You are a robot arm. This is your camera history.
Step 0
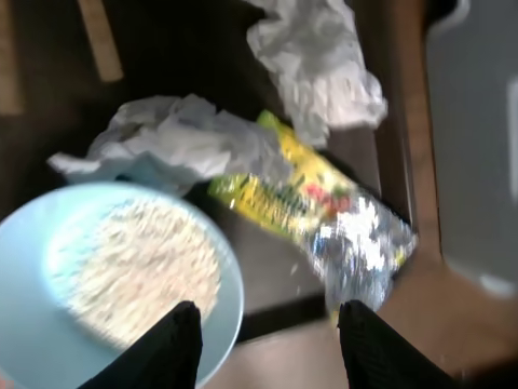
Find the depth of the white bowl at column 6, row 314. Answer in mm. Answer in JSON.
{"result_mm": 167}

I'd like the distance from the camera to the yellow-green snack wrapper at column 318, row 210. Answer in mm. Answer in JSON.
{"result_mm": 201}

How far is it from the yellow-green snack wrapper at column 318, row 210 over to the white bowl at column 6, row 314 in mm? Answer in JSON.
{"result_mm": 165}

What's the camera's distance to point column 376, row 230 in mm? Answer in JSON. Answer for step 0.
{"result_mm": 210}

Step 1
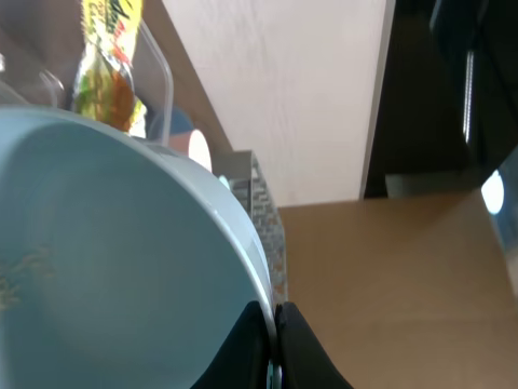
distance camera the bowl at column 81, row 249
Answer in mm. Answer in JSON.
{"result_mm": 137}

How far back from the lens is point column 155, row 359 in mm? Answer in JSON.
{"result_mm": 142}

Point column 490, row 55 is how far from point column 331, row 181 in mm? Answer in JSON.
{"result_mm": 528}

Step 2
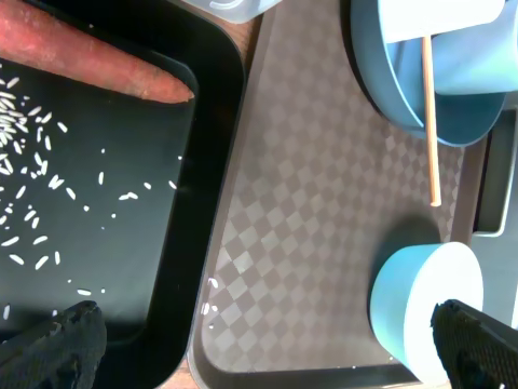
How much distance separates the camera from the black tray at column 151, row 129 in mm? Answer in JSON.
{"result_mm": 197}

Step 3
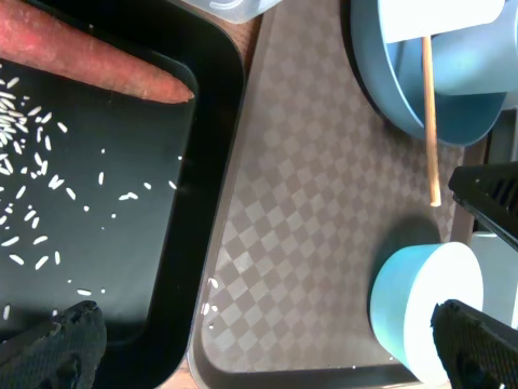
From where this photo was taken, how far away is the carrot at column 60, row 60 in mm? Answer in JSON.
{"result_mm": 157}

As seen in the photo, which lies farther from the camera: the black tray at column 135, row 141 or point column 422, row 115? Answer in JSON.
{"result": "point column 422, row 115"}

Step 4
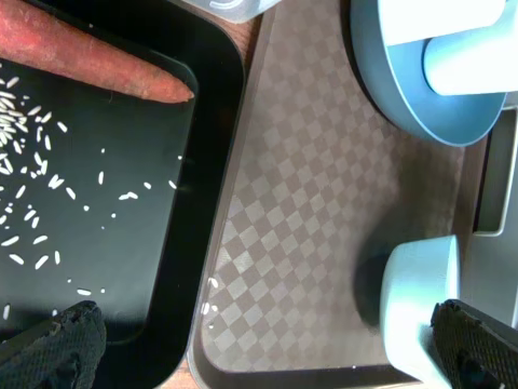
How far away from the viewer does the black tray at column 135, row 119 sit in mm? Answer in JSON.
{"result_mm": 192}

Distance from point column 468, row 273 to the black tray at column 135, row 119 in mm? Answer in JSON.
{"result_mm": 382}

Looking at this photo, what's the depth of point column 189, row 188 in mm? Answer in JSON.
{"result_mm": 201}

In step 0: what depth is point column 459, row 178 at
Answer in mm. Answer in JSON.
{"result_mm": 207}

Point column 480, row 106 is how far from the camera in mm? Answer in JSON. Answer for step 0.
{"result_mm": 179}

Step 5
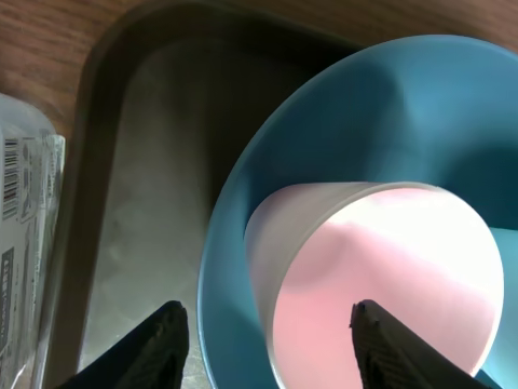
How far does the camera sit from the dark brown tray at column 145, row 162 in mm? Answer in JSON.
{"result_mm": 159}

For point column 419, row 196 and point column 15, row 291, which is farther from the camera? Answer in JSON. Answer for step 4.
{"result": "point column 419, row 196"}

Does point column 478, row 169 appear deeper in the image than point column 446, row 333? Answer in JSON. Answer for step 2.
{"result": true}

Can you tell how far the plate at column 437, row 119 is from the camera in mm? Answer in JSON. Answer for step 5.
{"result_mm": 178}

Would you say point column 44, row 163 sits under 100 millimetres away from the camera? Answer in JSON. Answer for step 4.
{"result": false}

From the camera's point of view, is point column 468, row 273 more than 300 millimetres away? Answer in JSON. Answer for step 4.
{"result": true}

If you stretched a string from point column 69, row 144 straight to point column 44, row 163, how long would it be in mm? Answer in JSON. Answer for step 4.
{"result_mm": 15}

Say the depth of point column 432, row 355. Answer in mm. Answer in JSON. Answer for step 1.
{"result_mm": 997}

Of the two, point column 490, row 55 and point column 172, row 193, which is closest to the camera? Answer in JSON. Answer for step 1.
{"result": "point column 172, row 193"}

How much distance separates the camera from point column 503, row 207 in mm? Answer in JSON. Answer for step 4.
{"result_mm": 374}

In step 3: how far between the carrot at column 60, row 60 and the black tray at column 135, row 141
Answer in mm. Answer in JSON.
{"result_mm": 52}

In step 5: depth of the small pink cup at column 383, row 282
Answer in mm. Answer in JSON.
{"result_mm": 151}

